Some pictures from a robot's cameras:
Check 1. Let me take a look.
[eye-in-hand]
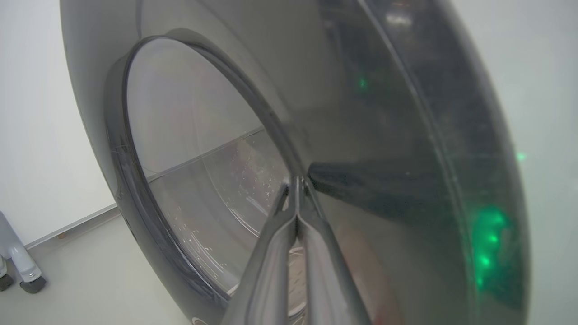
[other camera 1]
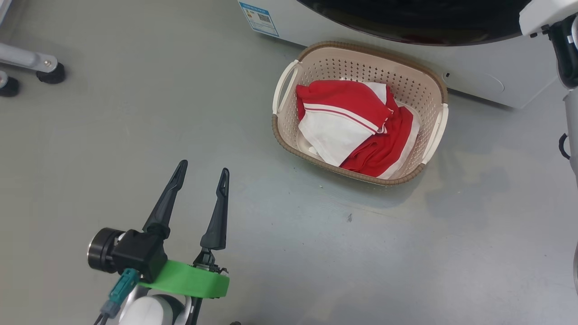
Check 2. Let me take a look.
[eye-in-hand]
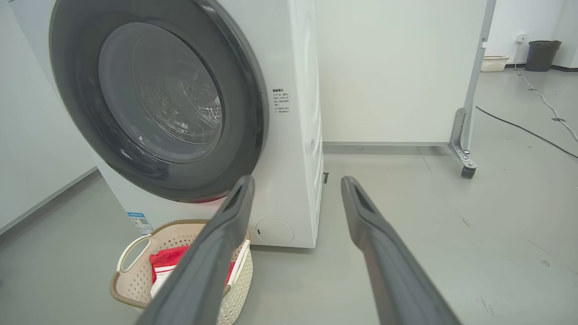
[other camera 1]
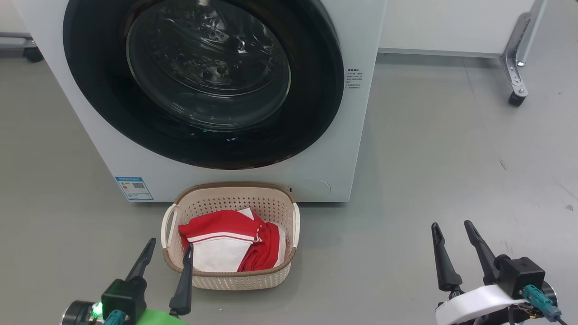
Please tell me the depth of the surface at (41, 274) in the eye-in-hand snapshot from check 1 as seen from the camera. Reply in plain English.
It's about 70.0 cm away.
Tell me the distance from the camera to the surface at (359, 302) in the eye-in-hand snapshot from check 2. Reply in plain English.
Approximately 51.2 cm.
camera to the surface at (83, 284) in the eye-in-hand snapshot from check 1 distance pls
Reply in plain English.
I'd say 66.1 cm.
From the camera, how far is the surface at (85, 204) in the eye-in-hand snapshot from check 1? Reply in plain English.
About 86.5 cm.
